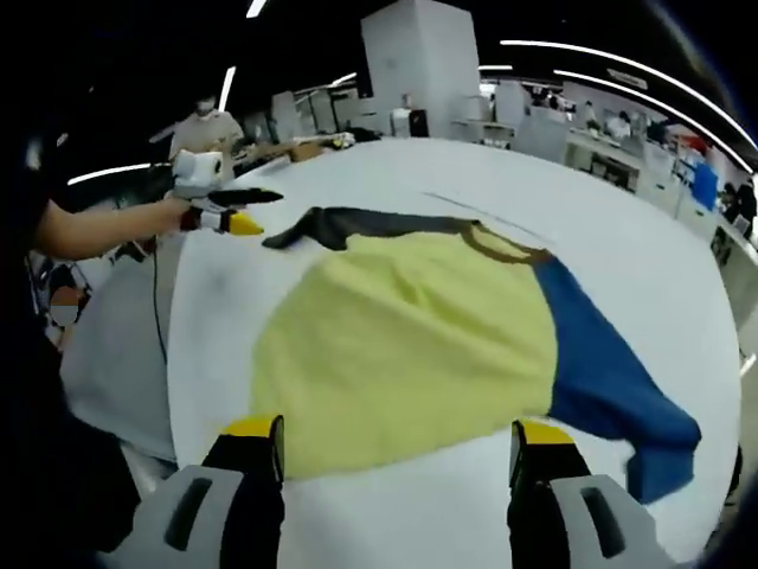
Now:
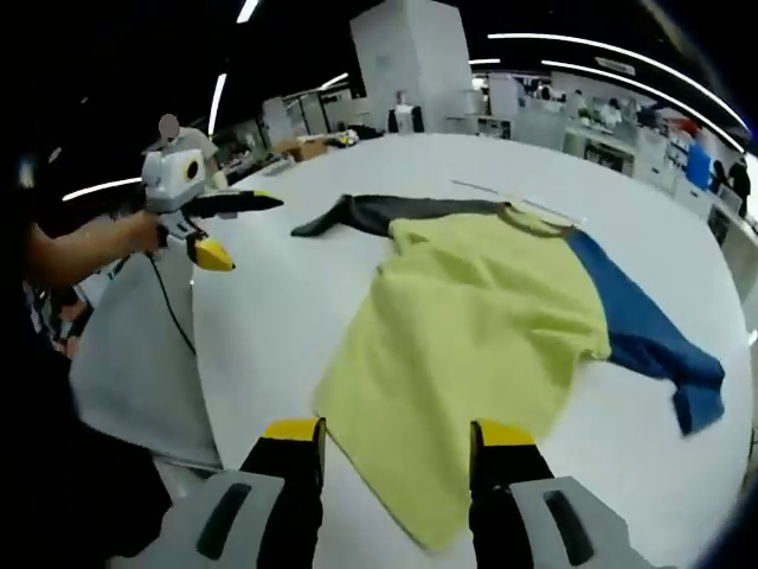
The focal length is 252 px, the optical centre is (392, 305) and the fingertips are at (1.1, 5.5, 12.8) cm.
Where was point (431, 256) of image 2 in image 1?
[380, 279]
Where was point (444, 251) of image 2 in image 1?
[393, 275]
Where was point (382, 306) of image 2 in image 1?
[321, 330]
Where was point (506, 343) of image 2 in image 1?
[441, 383]
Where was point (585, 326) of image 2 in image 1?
[530, 372]
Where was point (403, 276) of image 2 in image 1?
[348, 299]
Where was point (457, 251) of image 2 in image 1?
[407, 276]
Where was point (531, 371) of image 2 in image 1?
[459, 419]
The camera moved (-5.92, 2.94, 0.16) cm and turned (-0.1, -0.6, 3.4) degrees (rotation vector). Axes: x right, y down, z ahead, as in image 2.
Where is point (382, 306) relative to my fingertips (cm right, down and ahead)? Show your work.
In image 1: (321, 330)
Lens distortion: small
Corrected for the turn = (321, 330) rotated by (0.1, 0.6, -3.4) degrees = (325, 334)
Shift in x = 325 − 382 = -57 px
Pixels from centre = 325 − 392 = -67 px
Depth = (focal length × move right − pixels from centre × move ahead) ÷ shift = (252 × (-5.92) − (-67) × 0.16) ÷ (-57) = (-1491.84 − (-10.72)) ÷ (-57) = -1481.12 ÷ (-57) = 26.0 cm
Right of the camera = (x − centre x) × depth ÷ focal length = (382 − 392) × 26.0 ÷ 252 = -1.0 cm
Down from the camera = (y − centre y) × depth ÷ focal length = (306 − 305) × 26.0 ÷ 252 = 0.1 cm
Offset = (right, down, depth) − fingertips = (-1.0, 0.1, 26.0) − (1.1, 5.5, 12.8) = (-2.1, -5.4, 13.2) cm
Between the fingers? no
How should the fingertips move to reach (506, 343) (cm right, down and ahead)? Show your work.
In image 1: (441, 383)
Lens distortion: too large to triangulate
Depth ≈ 20.1 cm
Right of the camera ≈ 9.9 cm
Down from the camera ≈ 3.3 cm
Offset = (right, down, depth) − fingertips = (9.9, 3.3, 20.1) − (1.1, 5.5, 12.8) = (8.8, -2.2, 7.3) cm
Between the fingers? no
